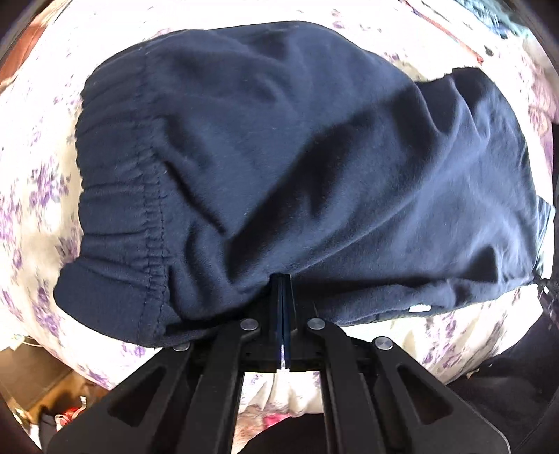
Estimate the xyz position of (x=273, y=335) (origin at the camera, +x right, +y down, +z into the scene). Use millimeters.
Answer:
(-1, 42, 76)

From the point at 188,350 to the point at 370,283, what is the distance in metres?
0.11

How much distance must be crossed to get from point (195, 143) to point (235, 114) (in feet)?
0.08

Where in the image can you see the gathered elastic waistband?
(122,196)

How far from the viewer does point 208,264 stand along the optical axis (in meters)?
0.09

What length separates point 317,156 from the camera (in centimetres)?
10.3

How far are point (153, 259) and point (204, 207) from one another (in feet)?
0.11

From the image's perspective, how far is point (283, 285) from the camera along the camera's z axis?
0.10 m

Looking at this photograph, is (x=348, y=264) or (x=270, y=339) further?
(x=348, y=264)

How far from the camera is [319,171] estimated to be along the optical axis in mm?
101

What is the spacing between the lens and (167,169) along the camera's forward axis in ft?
0.28

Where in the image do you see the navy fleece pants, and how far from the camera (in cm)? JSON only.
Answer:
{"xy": [280, 157], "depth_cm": 10.1}

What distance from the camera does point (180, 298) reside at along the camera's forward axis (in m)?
0.09

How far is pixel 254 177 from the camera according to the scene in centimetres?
9.8

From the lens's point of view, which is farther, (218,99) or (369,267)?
(369,267)

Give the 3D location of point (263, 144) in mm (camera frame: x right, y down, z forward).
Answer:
(-7, -40, 97)

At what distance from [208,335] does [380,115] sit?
5.99 inches

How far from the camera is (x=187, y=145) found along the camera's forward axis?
83 millimetres
